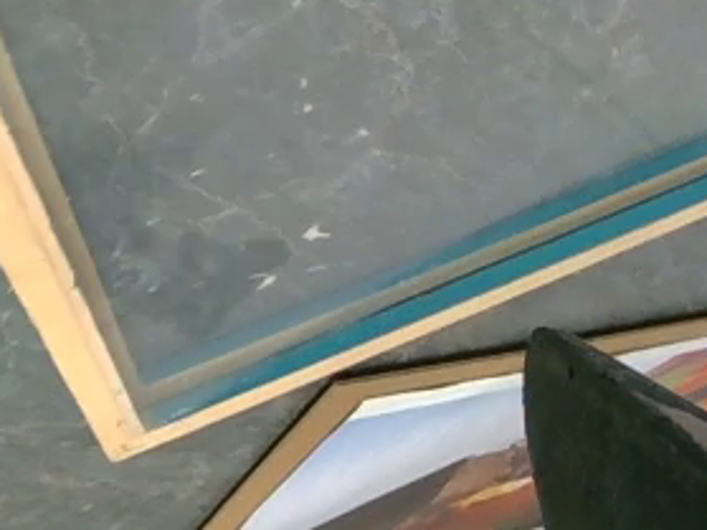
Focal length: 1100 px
What is the Euclidean distance between point column 168, row 36 and point column 49, row 82? Give it in cm.

I'd say 2.7 centimetres.

What is the Euclidean distance between point column 115, row 386 and point column 295, row 457? Give it in cm.

I'd say 18.8 centimetres.

What is the Euclidean distance between point column 675, row 303 and point column 249, row 178? Give it in cm.

I'd say 33.3 centimetres.

Camera distance of point column 249, row 178? Give it in cm.

Looks like 29.3 centimetres.

farther from camera: point column 168, row 36 or point column 115, row 386?

Point column 115, row 386 lies farther out.

